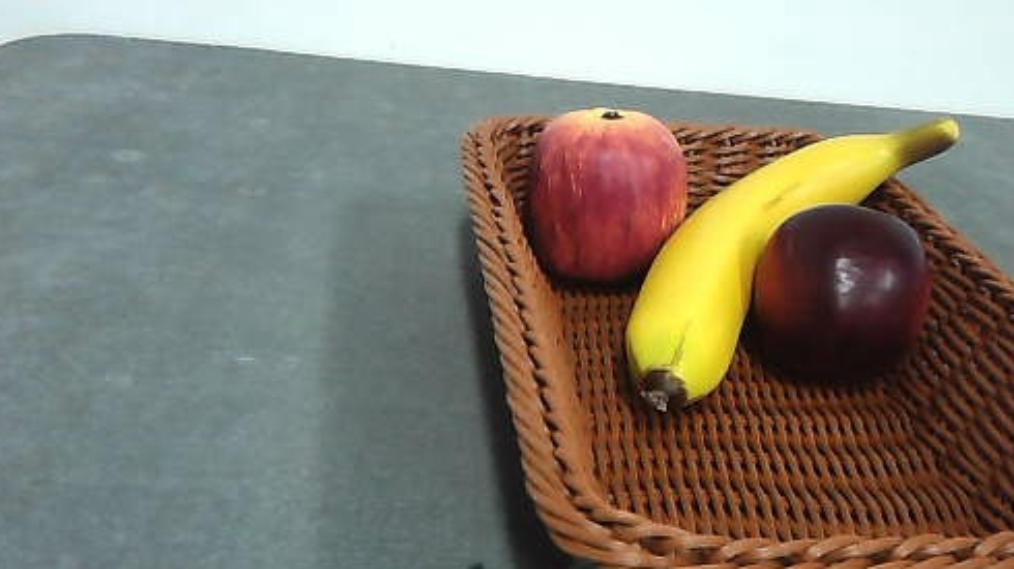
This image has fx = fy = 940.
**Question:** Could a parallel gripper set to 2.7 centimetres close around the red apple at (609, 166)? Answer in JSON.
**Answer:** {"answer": false}

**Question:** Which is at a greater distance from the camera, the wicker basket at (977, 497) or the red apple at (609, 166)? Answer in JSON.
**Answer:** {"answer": "red apple"}

